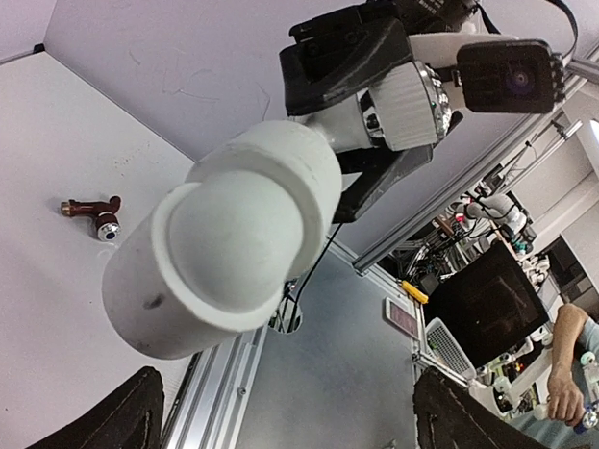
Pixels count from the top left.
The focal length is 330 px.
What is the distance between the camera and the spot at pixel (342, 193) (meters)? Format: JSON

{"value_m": 0.125}

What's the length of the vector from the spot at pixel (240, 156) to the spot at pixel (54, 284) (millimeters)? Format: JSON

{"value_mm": 423}

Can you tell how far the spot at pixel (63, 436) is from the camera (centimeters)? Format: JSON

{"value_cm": 4.9}

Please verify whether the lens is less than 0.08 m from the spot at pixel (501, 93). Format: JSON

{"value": false}

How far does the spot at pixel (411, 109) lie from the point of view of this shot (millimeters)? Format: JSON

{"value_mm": 117}

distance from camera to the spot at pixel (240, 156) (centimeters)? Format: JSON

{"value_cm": 9.2}

